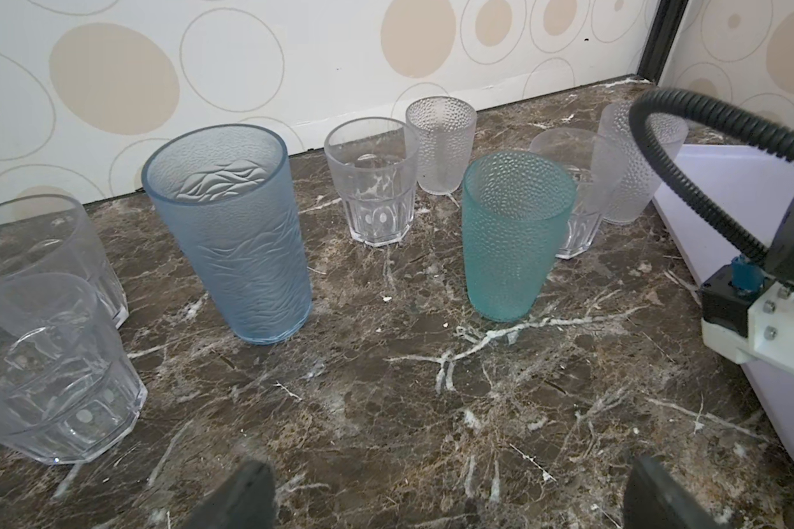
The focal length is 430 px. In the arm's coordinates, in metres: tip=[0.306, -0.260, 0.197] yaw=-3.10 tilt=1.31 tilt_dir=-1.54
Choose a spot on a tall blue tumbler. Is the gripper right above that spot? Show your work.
Tall blue tumbler: pixel (218, 183)
Going straight down, the gripper lands: below the picture
Error right in the picture ≈ -0.155 m
Error up in the picture ≈ 0.221 m
Picture right, in the arm's axes = (cos(yaw), sin(yaw)) = (cos(-3.10), sin(-3.10)) = (-0.999, -0.042)
Picture up, in the arm's axes = (-sin(yaw), cos(yaw)) = (0.042, -0.999)
Move = error right × picture right + error up × picture up = -0.155 × (-0.999, -0.042) + 0.221 × (0.042, -0.999) = (0.164, -0.214) m
Target = tip + move = (0.306, -0.260) + (0.164, -0.214) = (0.470, -0.474) m
Distance to move = √(0.164² + (-0.214)²) = 0.270 m
Lined up (within 0.02 m)? 0.270 ≥ 0.02, so no
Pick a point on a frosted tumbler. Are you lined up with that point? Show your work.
Frosted tumbler: pixel (440, 116)
Going straight down, the gripper lands: below the picture
Error right in the picture ≈ 0.005 m
Error up in the picture ≈ 0.402 m
Picture right, in the arm's axes = (cos(yaw), sin(yaw)) = (cos(-3.10), sin(-3.10)) = (-0.999, -0.042)
Picture up, in the arm's axes = (-sin(yaw), cos(yaw)) = (0.042, -0.999)
Move = error right × picture right + error up × picture up = 0.005 × (-0.999, -0.042) + 0.402 × (0.042, -0.999) = (0.012, -0.402) m
Target = tip + move = (0.306, -0.260) + (0.012, -0.402) = (0.318, -0.662) m
Distance to move = √(0.012² + (-0.402)²) = 0.402 m
Lined up (within 0.02 m)? 0.402 ≥ 0.02, so no
